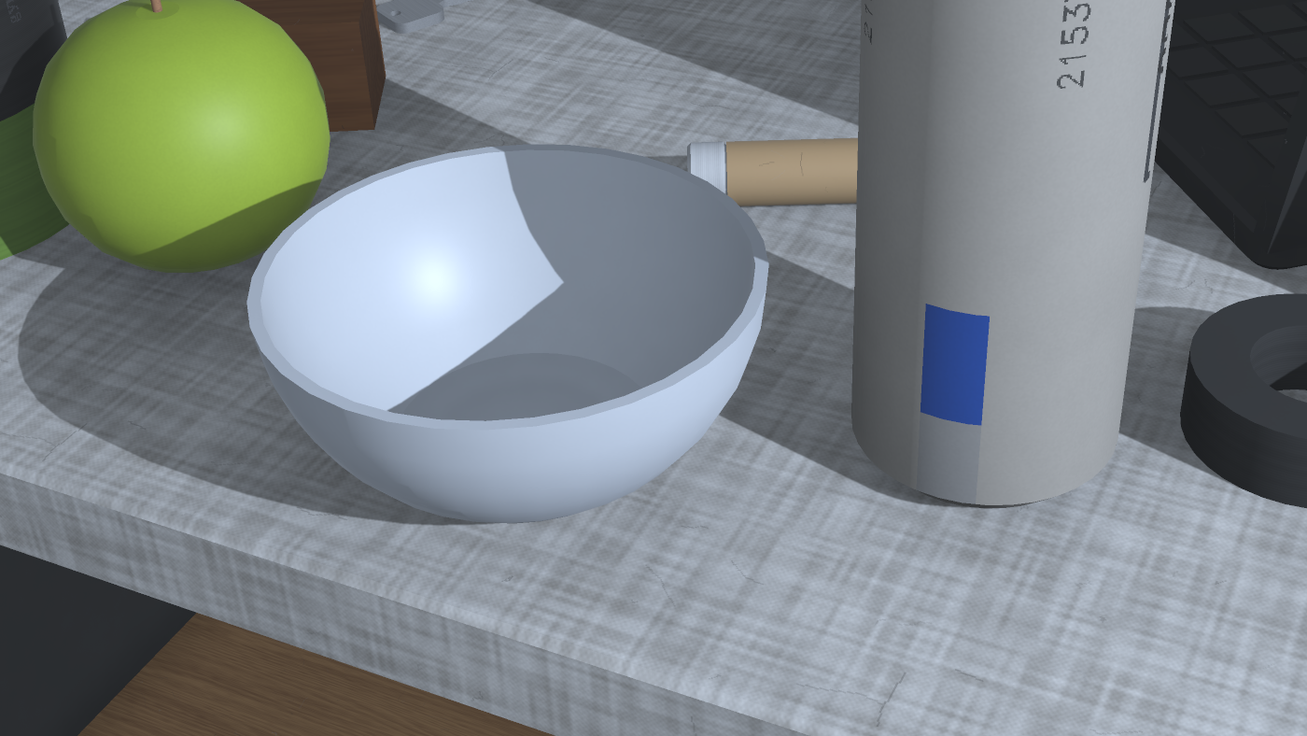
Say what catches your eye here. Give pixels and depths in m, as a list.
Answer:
- key (413, 14): 0.638 m

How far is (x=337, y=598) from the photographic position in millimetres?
417

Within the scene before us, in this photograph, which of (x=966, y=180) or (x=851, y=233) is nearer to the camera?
(x=966, y=180)

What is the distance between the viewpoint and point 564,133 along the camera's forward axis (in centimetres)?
57.3

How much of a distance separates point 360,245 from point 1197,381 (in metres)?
0.20

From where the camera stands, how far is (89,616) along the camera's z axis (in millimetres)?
1196

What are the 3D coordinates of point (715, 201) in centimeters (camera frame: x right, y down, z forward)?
(1.5, -3.9, 44.0)

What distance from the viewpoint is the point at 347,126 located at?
0.58m

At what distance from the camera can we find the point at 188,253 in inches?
19.27

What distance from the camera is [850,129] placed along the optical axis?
1.861ft

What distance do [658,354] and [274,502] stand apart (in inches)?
3.89

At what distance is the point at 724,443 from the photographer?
1.459ft

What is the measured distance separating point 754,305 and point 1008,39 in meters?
0.09

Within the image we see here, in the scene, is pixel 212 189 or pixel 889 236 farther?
pixel 212 189

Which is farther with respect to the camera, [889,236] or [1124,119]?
[889,236]

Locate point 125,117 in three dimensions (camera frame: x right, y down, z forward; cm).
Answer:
(-13.3, -6.3, 46.9)

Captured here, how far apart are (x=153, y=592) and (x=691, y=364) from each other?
6.06 inches

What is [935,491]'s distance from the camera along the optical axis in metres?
0.41
